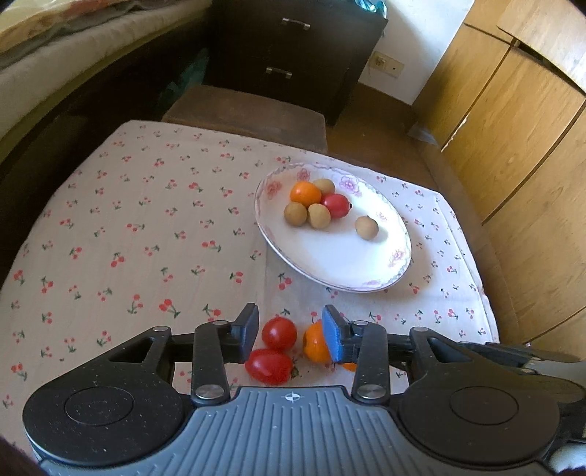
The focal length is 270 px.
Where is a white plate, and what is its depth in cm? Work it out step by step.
Position in the image: (332, 256)
Edge pixels: (259, 185), (406, 269)
Span in pixels = √((406 - 259)² + (269 - 185)²) = 169 px
Real span ≈ 18.1 cm
Distance from the camera = focal length × real span / span in pixels = 270 × 18.1 / 169 = 28.9 cm
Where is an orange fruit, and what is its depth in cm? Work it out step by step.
Position in the image: (306, 194)
Edge pixels: (292, 188), (320, 200)
Span in pixels = √((320 - 292)² + (200 - 188)²) = 30 px
Real span ≈ 3.5 cm
Distance from the camera = focal length × real span / span in pixels = 270 × 3.5 / 30 = 31.5 cm
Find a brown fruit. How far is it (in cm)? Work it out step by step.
Position in the image: (320, 217)
Edge pixels: (319, 203), (319, 229)
Span in pixels = 229 - 203 = 26 px
Real span ≈ 2.7 cm
Distance from the camera = focal length × real span / span in pixels = 270 × 2.7 / 26 = 28.0 cm
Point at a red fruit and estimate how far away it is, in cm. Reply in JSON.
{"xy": [267, 365], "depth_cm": 18.6}
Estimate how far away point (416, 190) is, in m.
0.437
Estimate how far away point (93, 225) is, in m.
0.221
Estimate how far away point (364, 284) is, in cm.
26.4
